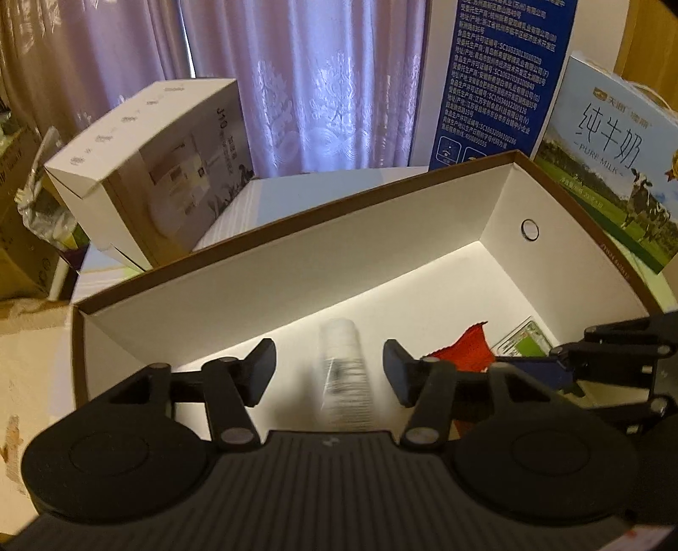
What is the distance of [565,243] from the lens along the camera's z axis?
20.5cm

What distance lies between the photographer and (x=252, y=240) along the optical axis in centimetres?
16.7

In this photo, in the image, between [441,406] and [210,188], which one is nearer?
[441,406]

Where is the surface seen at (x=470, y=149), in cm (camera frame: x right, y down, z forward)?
(12.7, -10.7, 25.1)

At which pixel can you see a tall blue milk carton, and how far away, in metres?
(495,80), 0.191 metres

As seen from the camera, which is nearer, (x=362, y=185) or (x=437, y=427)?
(x=437, y=427)

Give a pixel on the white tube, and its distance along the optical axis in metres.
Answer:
[342, 373], 0.232 metres

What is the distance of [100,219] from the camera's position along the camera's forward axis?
22.7cm

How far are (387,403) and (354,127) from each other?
119.5 centimetres

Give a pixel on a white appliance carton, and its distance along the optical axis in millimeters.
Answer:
(161, 169), 228 millimeters

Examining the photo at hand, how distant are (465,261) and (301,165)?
1.161 m

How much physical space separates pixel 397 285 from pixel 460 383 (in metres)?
0.193

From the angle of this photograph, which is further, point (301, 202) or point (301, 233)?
point (301, 202)

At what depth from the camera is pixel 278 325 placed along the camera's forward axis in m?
0.249

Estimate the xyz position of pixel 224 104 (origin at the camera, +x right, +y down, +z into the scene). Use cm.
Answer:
(-10.6, -16.4, 27.3)

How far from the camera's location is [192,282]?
0.548 feet

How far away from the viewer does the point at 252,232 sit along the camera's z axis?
16.4 centimetres

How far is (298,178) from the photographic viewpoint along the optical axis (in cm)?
36.9

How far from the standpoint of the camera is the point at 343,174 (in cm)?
37.3

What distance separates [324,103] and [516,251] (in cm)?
106.8

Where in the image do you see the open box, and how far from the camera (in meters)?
[296,271], 0.204 meters

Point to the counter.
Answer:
[321, 186]
